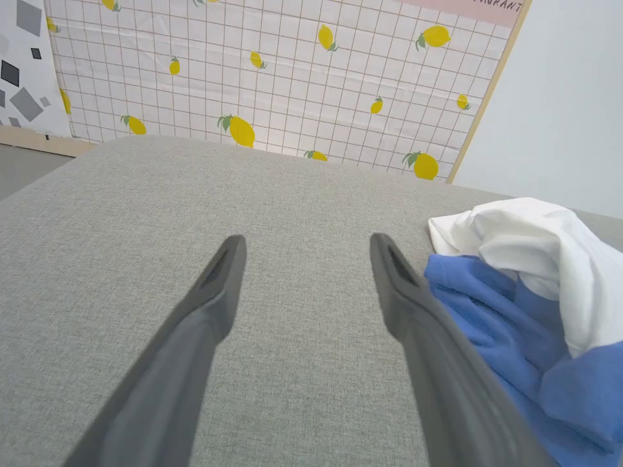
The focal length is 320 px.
- Given 30 centimeters, is the surface at (x=42, y=337) nearer the camera than that? True or false?
- true
- What is the distance between the surface at (x=8, y=434) and the surface at (x=551, y=357), measured point to point in cm?
- 32.4 centimeters
- What's the 3D distance the surface at (x=58, y=442) to the surface at (x=206, y=174) in cm?
- 28.9 centimeters
